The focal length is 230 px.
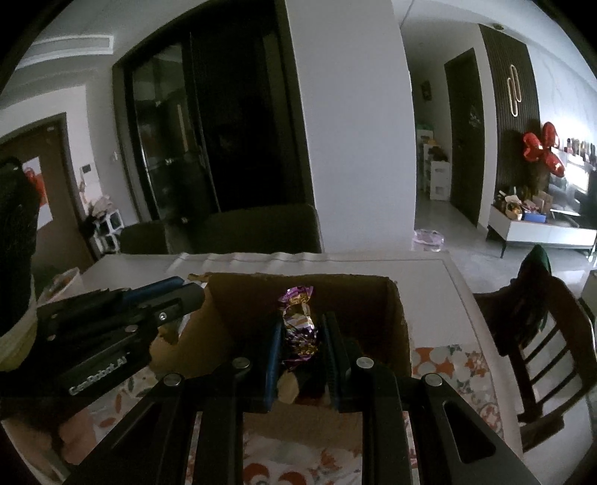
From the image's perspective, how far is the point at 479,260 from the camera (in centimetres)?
159.2

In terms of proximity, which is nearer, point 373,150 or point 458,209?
point 373,150

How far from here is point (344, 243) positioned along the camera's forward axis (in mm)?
1412

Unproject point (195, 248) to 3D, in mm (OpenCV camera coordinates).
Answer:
(-919, -75, 1833)

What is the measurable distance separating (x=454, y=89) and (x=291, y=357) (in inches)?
136.83

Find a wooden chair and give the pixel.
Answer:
(573,329)

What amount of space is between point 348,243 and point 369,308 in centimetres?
119.1

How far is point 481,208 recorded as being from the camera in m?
1.91

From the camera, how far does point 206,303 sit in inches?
10.94

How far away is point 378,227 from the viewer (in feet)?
4.33

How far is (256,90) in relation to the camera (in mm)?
1143

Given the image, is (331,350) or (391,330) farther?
(391,330)

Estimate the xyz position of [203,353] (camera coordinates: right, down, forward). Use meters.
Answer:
(-0.129, 0.126, 0.261)

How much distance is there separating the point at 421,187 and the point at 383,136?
2.49m

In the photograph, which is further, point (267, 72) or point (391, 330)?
point (267, 72)

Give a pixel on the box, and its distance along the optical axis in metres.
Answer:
(395, 317), 0.200 metres

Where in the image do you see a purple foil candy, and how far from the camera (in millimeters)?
[296, 298], 126 millimeters

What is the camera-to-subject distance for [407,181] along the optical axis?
1140 millimetres

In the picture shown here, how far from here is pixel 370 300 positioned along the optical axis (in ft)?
0.80

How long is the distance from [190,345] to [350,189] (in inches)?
46.25
